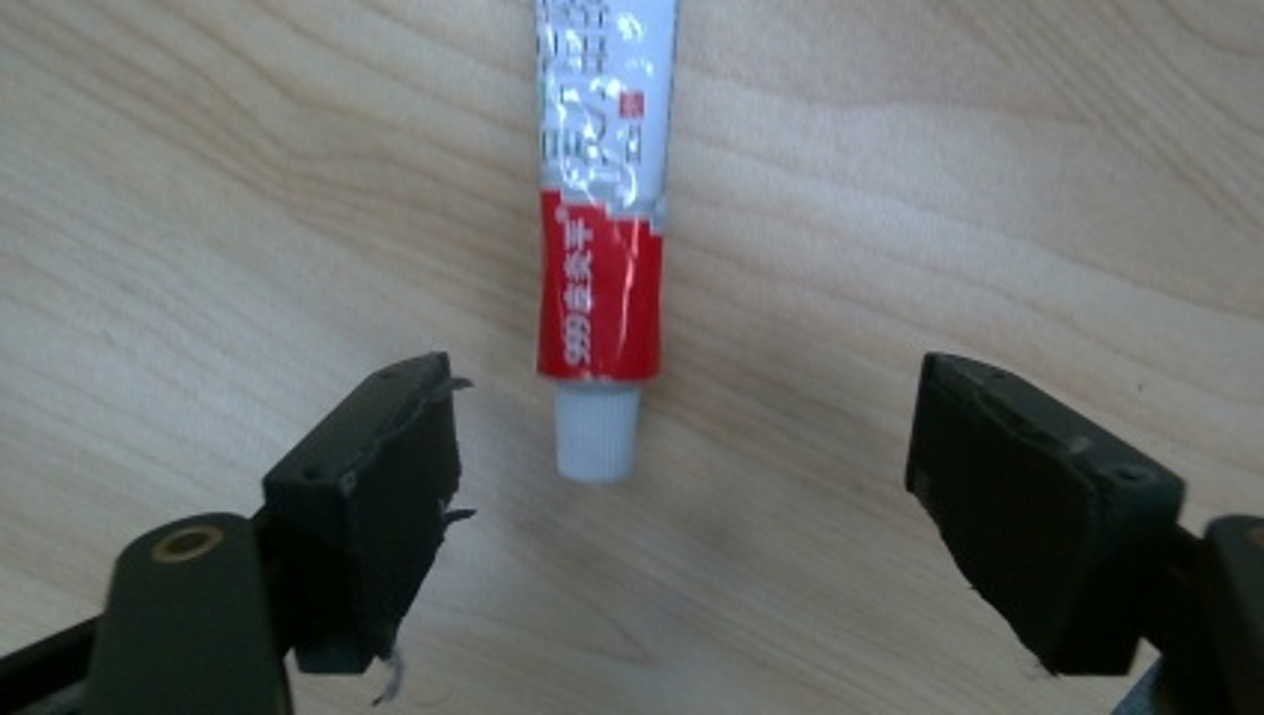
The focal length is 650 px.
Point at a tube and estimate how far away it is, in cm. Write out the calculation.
Pixel: (603, 37)
Edges: (544, 241), (660, 241)
Size in the image = 660 - 544 = 116 px
Physical size ≈ 1.8 cm
Distance from the camera = focal length × physical size / size in the image = 650 × 1.8 / 116 = 10.1 cm
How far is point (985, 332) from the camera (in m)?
0.124
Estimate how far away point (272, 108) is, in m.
0.109
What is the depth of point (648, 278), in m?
0.101
